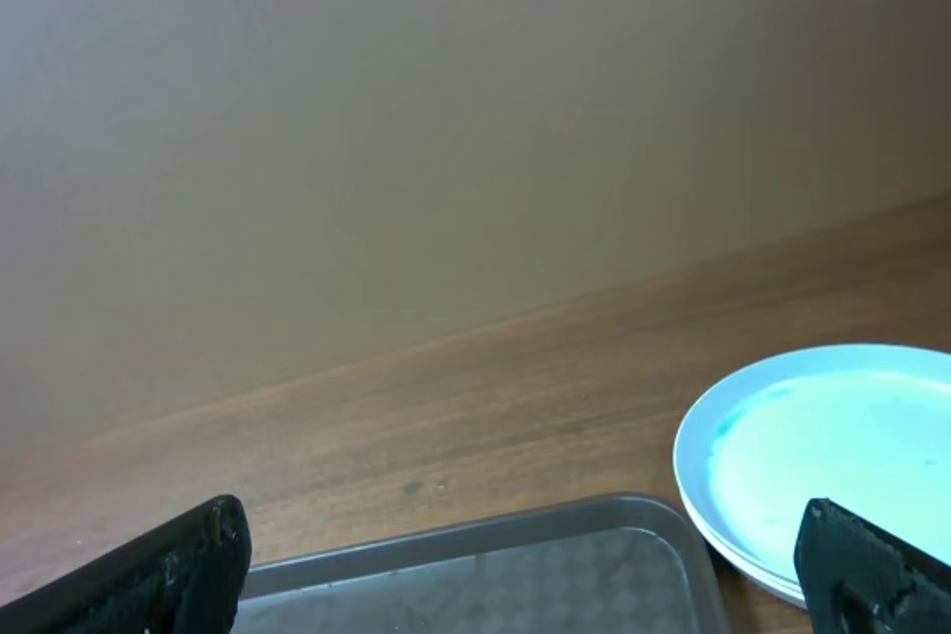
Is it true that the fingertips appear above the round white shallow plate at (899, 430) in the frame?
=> no
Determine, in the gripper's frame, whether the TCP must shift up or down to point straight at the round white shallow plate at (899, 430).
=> down
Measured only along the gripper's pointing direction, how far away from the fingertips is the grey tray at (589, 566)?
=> 154mm
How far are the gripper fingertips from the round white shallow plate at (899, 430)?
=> 306mm
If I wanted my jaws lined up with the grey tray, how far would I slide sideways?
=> 35mm right
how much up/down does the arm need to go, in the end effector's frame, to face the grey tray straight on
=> 182mm down
